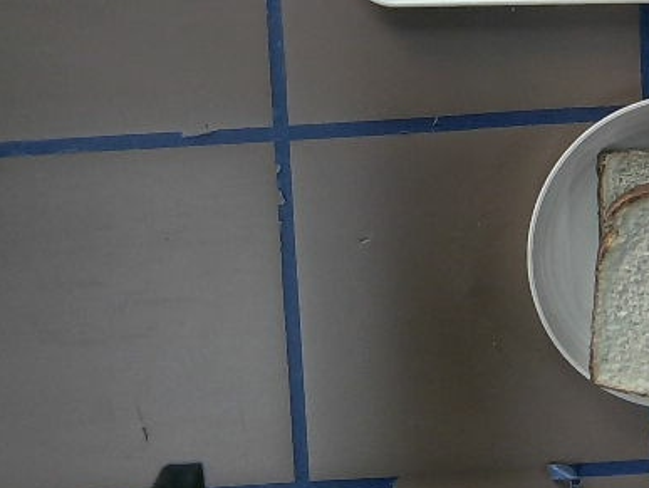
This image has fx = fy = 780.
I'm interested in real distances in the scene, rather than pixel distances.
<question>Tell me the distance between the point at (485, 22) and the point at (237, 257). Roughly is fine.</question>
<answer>22 centimetres</answer>
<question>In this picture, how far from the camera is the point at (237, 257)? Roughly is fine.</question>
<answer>52 centimetres</answer>
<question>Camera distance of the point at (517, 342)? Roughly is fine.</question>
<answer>52 centimetres</answer>
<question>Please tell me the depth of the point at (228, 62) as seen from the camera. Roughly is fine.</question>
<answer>51 centimetres</answer>
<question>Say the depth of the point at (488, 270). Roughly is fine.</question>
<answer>51 centimetres</answer>
